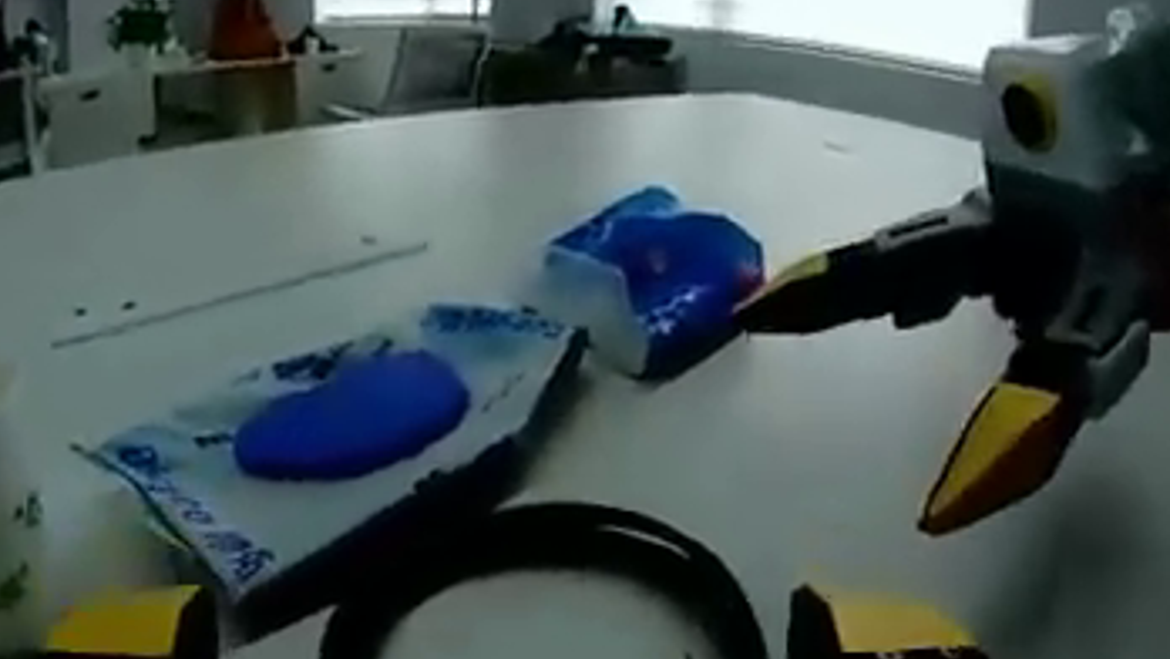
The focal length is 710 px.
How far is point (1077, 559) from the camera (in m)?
0.202
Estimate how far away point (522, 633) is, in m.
0.199
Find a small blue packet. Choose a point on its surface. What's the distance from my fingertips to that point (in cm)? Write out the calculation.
Where the fingertips would meet: pixel (515, 538), depth ≈ 12.4 cm
Small blue packet: pixel (653, 274), depth ≈ 38.5 cm
Ahead = object depth - fingertip depth = 38.5 - 12.4 = 26.1 cm
Right of the fingertips ≈ 7.0 cm
Down from the fingertips ≈ -4.5 cm
Total distance = √(ahead² + right² + down²) = √(26.1² + 7.0² + (-4.5)²) = 27.4 cm
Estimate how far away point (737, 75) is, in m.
2.442
